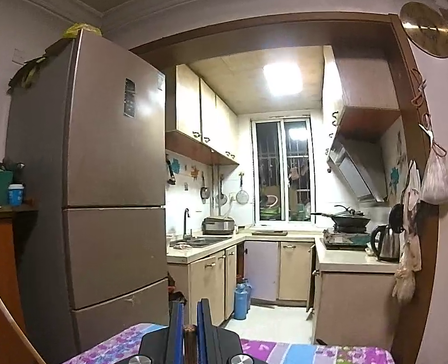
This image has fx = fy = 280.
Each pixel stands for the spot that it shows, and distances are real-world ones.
The distance from the spot at x=400, y=185 to the spot at x=258, y=11 is 1.32 m.
Out of the spot at x=258, y=11 and the tall fridge located at x=108, y=217, closest to the camera is the tall fridge located at x=108, y=217.
The distance from the camera to the spot at x=400, y=185 is 1.53 m.
In the comparison between the spot at x=124, y=352 and the spot at x=258, y=81, the closer to the camera is the spot at x=124, y=352.
